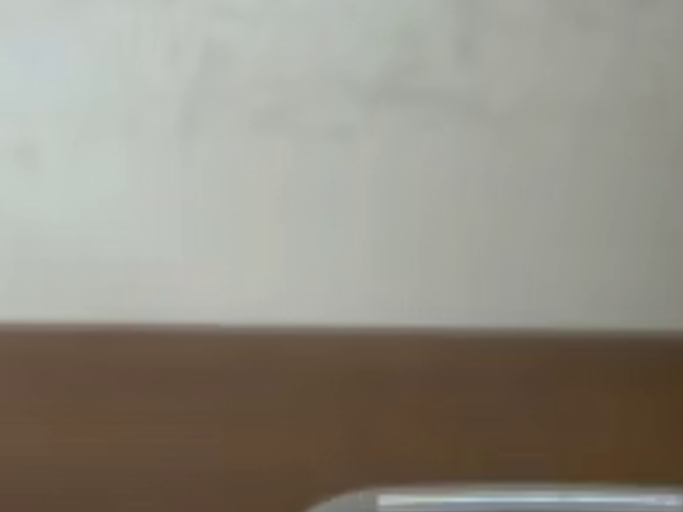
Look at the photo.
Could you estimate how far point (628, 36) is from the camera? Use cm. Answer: 60.9cm.
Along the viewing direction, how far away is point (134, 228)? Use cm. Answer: 61.5cm.
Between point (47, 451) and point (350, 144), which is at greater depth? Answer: Point (350, 144).
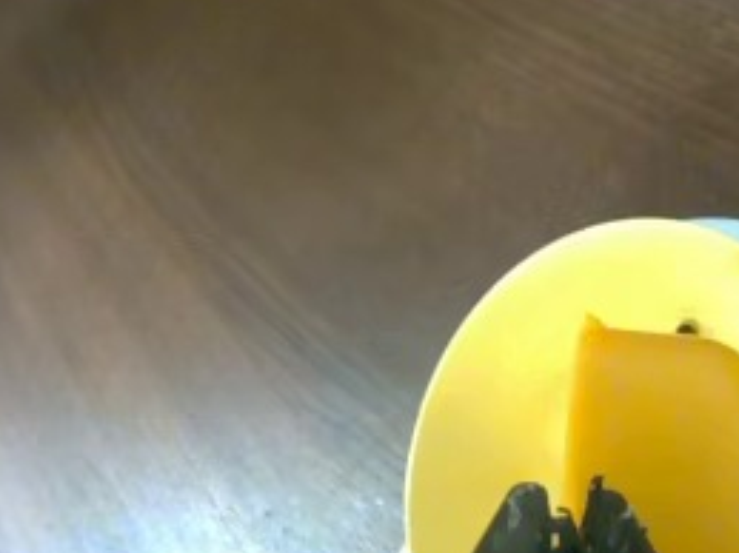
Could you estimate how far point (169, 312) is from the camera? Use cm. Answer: 51.2cm.
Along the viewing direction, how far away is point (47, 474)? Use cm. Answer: 54.3cm.
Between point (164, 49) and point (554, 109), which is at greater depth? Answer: Point (164, 49).
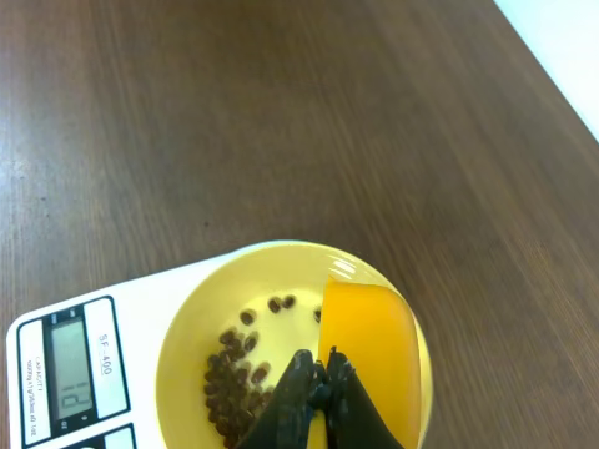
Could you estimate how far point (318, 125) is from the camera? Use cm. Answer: 34.4cm.
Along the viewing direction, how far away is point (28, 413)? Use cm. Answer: 22.3cm.
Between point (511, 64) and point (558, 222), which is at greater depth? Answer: Point (511, 64).
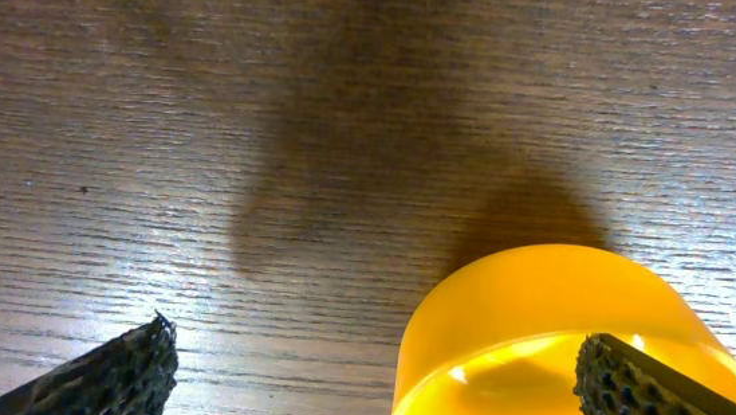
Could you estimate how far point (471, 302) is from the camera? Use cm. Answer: 8.8cm.
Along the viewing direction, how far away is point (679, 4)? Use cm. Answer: 7.7cm.
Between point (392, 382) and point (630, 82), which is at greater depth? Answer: Point (392, 382).
